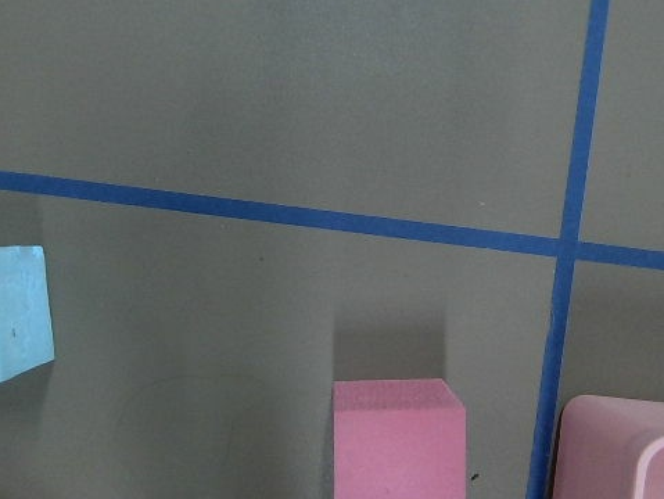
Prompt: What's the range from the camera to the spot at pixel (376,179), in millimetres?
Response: Its depth is about 345 millimetres.

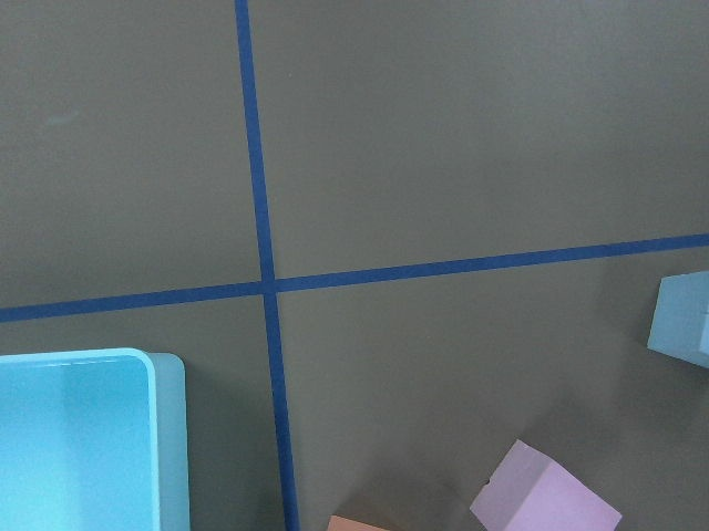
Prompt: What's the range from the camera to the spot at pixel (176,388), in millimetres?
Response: Its depth is about 346 millimetres.

